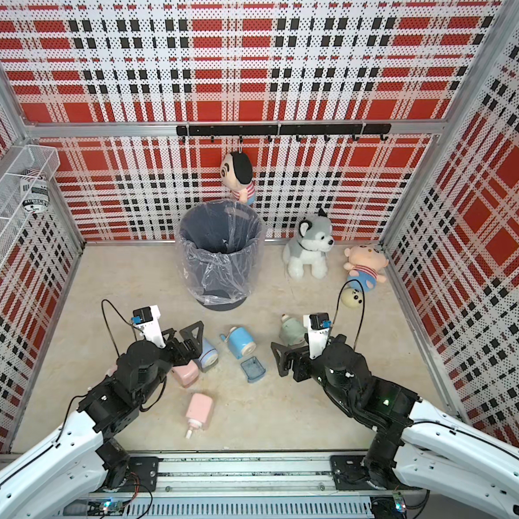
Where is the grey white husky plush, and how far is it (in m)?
(310, 247), 1.026 m
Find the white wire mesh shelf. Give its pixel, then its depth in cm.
(13, 199), 81.6 cm
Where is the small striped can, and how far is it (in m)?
(35, 197), 0.779 m
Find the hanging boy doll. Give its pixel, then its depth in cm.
(242, 186), 94.6 cm
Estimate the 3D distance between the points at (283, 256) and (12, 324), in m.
0.869
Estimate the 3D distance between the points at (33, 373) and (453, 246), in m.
1.284
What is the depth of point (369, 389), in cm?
57.6
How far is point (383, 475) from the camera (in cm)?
64.3
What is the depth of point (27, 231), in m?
0.962
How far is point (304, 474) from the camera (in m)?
0.762
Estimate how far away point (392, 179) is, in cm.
107.4
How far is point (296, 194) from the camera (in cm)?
114.2
